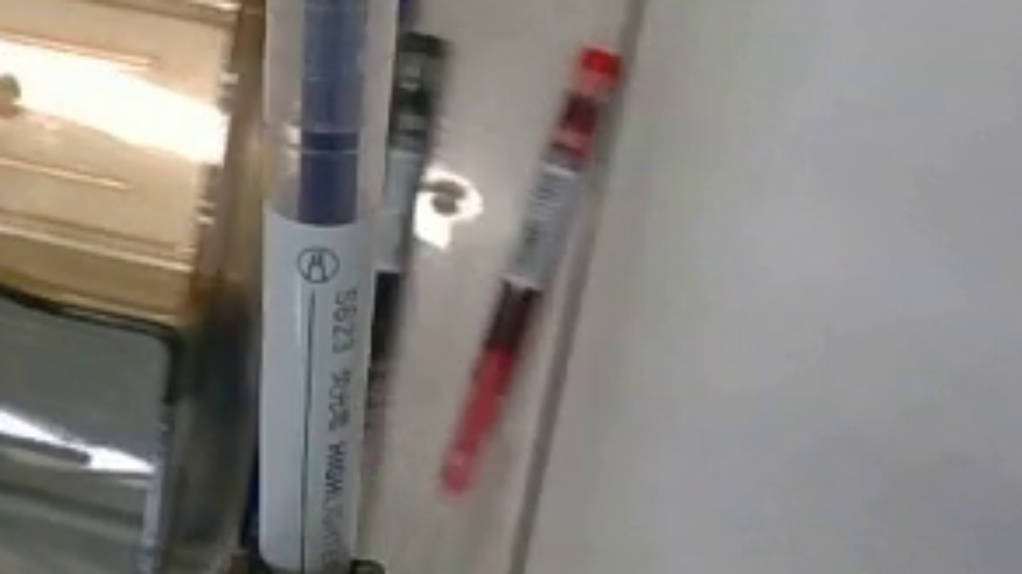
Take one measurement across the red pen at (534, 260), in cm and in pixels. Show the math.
Actual size ≈ 11.3 cm
Opposite edges: (458, 490), (605, 49)
Apparent size = √((605 − 458)² + (490 − 49)²) = 465 px
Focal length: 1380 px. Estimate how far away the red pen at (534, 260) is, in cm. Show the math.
Distance from the camera = focal length × actual size / apparent size = 1380 × 11.3 / 465 = 33.5 cm
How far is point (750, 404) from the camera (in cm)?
33.6
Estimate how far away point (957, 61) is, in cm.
31.6
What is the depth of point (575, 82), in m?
0.33
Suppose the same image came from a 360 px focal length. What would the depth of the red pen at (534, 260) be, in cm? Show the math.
Distance from the camera = focal length × actual size / apparent size = 360 × 11.3 / 465 = 8.7 cm
